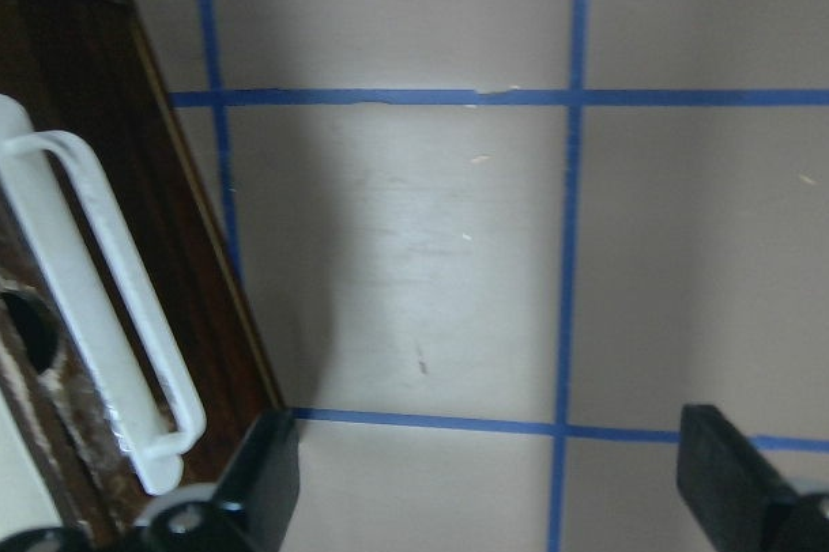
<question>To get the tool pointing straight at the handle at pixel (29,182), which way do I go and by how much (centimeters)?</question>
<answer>Left by 19.7 centimeters, up by 4.9 centimeters</answer>
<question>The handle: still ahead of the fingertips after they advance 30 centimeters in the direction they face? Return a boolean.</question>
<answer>False</answer>
